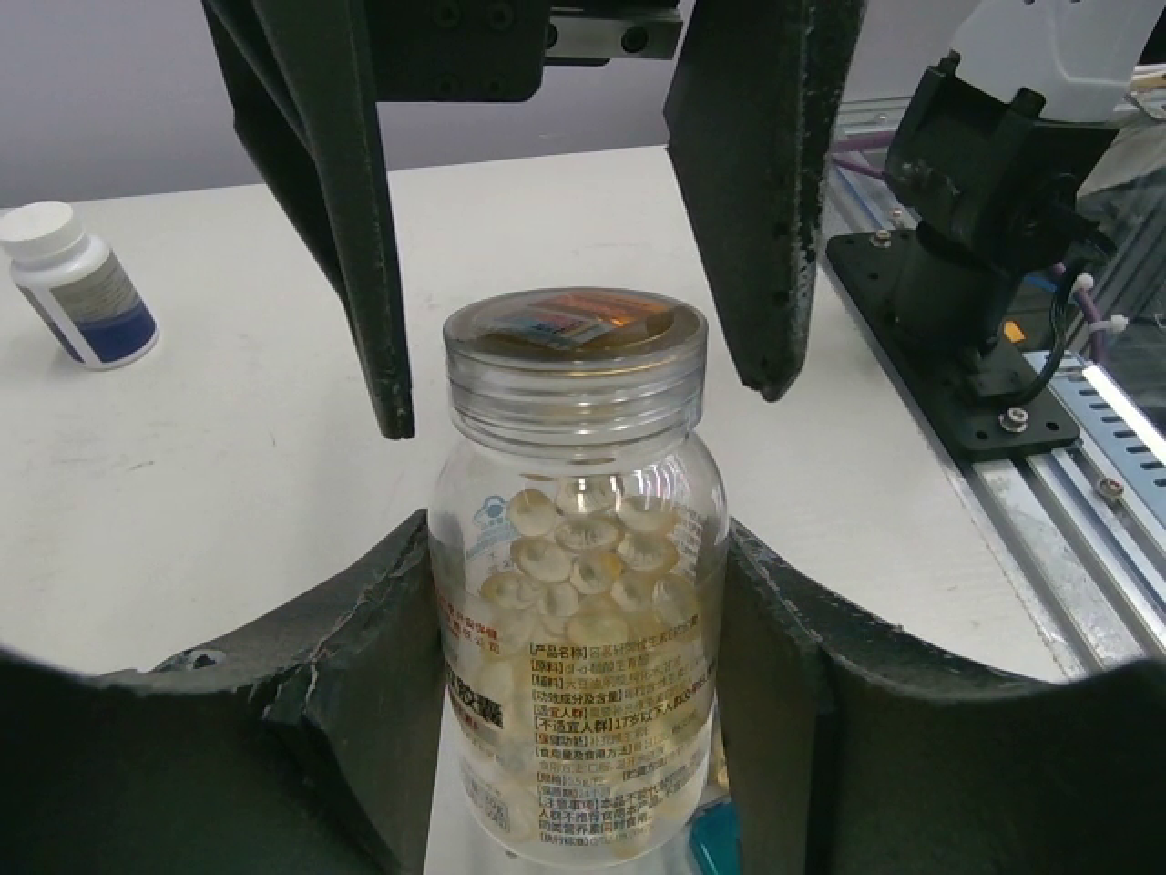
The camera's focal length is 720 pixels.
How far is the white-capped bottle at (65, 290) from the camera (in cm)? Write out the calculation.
Real size: about 5.2 cm
Edges: (36, 313), (113, 255)
Size in pixels = sqrt((113 - 36)^2 + (313 - 255)^2) = 96 px
Distance = focal length * real size / size in pixels = 720 * 5.2 / 96 = 39.0 cm
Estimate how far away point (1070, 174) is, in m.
0.314
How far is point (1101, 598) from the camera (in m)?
0.317
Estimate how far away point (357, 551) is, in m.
0.339
